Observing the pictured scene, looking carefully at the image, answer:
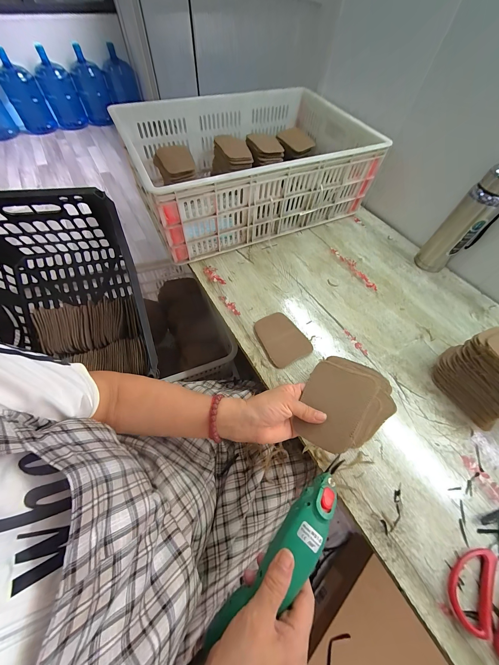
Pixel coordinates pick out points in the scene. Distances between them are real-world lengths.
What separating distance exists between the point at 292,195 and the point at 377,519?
0.66 meters

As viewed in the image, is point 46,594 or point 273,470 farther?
point 273,470

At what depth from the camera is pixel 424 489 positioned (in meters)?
0.36

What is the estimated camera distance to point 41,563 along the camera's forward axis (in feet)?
0.49

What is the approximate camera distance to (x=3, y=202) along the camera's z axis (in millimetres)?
482

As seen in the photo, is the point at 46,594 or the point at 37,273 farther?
the point at 37,273

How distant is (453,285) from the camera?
602mm

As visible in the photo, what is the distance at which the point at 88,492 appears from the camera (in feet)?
0.53

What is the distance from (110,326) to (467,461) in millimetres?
833

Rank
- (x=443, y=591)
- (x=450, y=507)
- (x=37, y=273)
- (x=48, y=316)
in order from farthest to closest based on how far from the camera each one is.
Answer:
1. (x=37, y=273)
2. (x=48, y=316)
3. (x=450, y=507)
4. (x=443, y=591)

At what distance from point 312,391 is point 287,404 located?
59 mm

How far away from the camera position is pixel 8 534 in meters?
0.15

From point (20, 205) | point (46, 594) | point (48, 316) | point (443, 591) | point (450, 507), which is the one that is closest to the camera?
point (46, 594)

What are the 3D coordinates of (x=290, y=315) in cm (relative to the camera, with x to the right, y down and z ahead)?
(9.2, -3.8, 51.7)

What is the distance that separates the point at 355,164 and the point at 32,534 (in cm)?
81.9

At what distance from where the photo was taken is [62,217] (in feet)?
1.88

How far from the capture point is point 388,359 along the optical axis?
0.48m

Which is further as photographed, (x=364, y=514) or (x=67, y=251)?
(x=67, y=251)

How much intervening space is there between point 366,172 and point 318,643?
1.20 metres

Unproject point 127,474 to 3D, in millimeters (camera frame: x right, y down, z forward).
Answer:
(-111, 130, 211)

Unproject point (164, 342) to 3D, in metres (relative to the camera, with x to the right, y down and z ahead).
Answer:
(-0.313, 0.037, 0.853)

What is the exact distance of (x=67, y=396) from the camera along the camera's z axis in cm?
22.4

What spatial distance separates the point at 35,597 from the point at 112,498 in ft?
0.18
